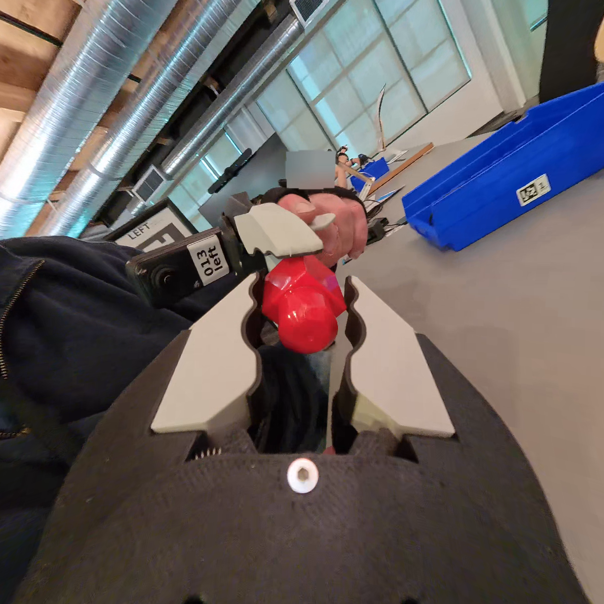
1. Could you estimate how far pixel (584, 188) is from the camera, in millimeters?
Approx. 375 millimeters
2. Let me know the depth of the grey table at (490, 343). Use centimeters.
Approx. 27.2 centimeters
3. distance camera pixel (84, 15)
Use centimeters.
Approx. 197.5 centimeters
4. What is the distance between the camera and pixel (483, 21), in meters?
Approx. 3.517 meters
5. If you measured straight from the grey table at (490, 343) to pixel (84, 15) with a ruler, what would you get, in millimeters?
Approx. 3417 millimeters
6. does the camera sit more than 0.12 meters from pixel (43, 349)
Yes
